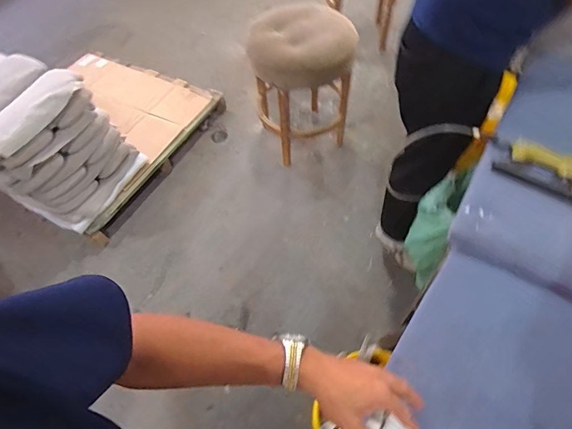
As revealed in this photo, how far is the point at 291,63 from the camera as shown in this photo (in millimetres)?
1454

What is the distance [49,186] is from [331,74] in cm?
121.3

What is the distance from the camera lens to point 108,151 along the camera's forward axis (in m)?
1.644

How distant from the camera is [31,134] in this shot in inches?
51.74

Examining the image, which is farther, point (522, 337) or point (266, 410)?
point (266, 410)

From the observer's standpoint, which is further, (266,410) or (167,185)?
(167,185)

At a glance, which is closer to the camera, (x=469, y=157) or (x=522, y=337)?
(x=522, y=337)

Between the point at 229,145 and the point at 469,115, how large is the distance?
4.423 feet

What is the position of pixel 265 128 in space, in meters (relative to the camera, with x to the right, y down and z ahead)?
(-0.116, -0.484, 2.089)

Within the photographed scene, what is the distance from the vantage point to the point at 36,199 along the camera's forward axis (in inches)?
58.44

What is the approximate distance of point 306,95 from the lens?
2176 mm

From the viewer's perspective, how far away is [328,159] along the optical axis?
1.919 m

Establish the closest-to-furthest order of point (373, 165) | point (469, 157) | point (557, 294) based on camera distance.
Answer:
point (557, 294) < point (469, 157) < point (373, 165)

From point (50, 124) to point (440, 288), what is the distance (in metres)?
1.408

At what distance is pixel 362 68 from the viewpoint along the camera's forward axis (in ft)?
7.832

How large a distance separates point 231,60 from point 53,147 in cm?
130.6

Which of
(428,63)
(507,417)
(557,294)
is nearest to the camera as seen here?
(507,417)

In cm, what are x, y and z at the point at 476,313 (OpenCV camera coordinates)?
(35.5, 18.3, 70.5)

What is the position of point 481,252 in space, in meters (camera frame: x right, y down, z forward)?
(0.391, 0.075, 0.758)

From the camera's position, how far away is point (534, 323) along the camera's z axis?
2.208 feet

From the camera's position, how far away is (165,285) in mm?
1589

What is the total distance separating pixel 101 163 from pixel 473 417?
160.9 cm

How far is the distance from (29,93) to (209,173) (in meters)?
0.844
